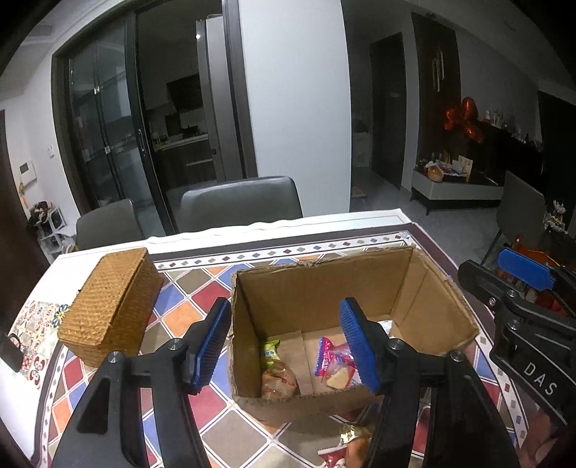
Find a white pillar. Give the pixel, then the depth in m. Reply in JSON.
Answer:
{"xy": [295, 90], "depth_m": 1.006}

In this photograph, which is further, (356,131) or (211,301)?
(356,131)

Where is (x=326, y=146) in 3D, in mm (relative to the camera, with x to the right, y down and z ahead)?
(247, -586, 1213)

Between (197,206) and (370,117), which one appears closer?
(197,206)

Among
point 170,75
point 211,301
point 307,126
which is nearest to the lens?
point 211,301

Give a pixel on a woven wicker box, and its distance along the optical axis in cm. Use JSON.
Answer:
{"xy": [112, 302], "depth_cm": 28.1}

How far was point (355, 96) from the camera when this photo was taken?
273.0 cm

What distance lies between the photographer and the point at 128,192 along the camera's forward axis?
1.342 m

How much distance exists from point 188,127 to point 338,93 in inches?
110.54

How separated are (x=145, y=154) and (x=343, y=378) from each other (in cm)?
158.3

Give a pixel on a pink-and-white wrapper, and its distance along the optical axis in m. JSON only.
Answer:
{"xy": [325, 356], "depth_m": 0.266}

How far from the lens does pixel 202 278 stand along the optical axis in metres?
0.456

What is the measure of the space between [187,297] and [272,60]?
1.208 metres

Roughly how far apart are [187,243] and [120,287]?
0.279 m

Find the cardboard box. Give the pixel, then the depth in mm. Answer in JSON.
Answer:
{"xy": [324, 288], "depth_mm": 268}

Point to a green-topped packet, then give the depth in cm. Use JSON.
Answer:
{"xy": [271, 355], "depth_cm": 28.3}

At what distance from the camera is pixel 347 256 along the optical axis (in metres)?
0.248

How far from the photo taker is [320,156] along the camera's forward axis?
124.7 centimetres

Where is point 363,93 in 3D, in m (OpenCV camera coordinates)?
(1.201, -2.307, 2.655)

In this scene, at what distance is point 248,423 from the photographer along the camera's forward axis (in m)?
0.217

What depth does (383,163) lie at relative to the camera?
285.9 centimetres

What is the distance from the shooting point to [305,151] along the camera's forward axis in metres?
1.224
